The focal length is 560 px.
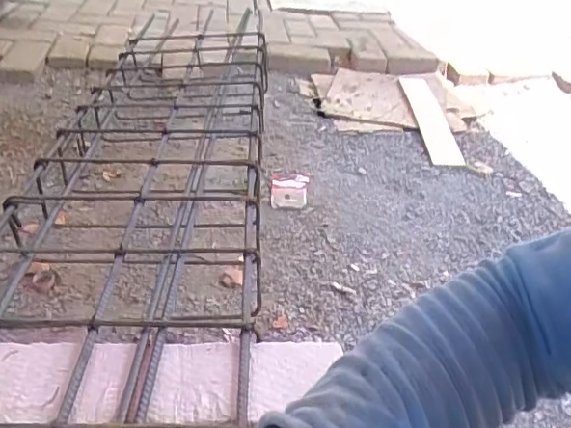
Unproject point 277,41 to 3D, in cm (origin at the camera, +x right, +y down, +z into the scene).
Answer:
(-2.6, -55.5, 181.0)

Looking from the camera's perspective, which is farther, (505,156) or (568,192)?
(568,192)

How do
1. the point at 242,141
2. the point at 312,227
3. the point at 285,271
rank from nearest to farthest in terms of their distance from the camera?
the point at 285,271 < the point at 312,227 < the point at 242,141

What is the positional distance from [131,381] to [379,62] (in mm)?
1584

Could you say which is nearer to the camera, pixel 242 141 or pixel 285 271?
pixel 285 271

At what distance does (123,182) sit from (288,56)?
0.785m

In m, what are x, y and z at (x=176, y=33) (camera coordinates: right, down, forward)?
(-0.279, -0.460, 1.429)

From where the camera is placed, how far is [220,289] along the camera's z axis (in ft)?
3.116

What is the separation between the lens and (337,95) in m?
1.638

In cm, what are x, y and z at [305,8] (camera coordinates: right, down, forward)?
(7.5, -78.3, 213.4)

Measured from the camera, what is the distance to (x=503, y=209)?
1226mm

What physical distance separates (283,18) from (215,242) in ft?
4.188

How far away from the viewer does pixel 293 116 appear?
5.036 ft

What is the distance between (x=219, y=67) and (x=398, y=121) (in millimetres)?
519

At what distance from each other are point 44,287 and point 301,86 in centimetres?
104.2

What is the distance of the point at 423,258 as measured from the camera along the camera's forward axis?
3.481 feet

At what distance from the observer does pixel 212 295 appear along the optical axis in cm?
92.3

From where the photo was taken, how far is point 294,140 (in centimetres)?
141.7

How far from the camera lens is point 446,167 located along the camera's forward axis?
4.449ft

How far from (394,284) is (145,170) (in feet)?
1.814

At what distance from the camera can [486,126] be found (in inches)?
61.88

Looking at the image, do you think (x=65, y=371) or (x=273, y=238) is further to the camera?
(x=273, y=238)

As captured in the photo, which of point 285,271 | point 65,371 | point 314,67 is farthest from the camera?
point 314,67
